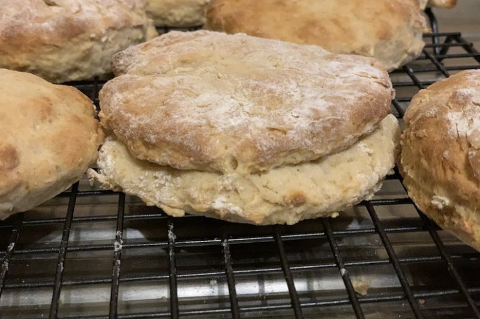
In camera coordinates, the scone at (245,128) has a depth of 0.21 m.
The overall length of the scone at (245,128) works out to 0.09 m.
